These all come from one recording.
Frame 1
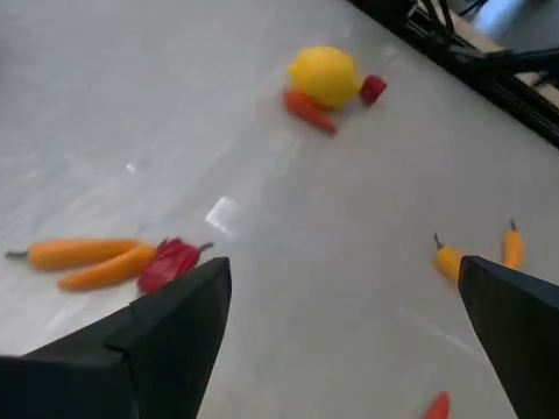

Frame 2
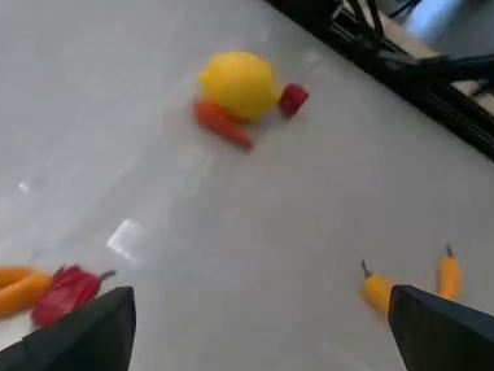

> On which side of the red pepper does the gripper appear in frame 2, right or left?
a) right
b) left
a
